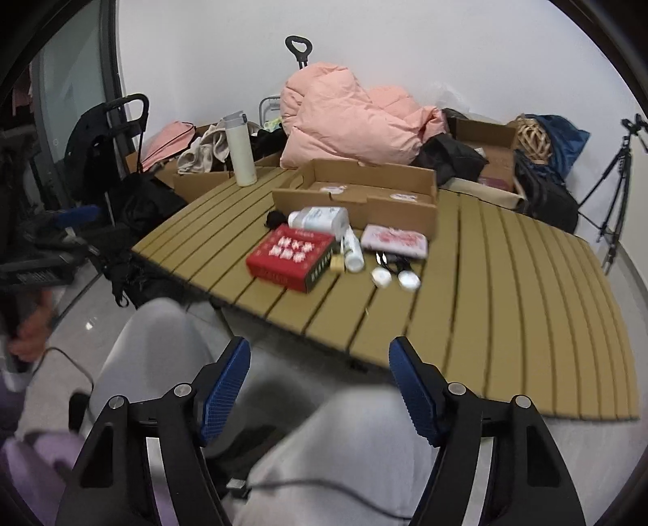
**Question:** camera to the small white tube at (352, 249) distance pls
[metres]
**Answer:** 0.372 metres.

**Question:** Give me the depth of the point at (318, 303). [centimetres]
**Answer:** 33.8 centimetres.

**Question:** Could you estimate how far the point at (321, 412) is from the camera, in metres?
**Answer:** 0.199 metres.

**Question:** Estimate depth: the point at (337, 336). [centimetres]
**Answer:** 29.6 centimetres.

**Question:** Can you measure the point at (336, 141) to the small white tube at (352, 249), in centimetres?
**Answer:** 40.9 centimetres.

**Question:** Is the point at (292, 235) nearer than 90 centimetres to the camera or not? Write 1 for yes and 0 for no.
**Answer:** 1

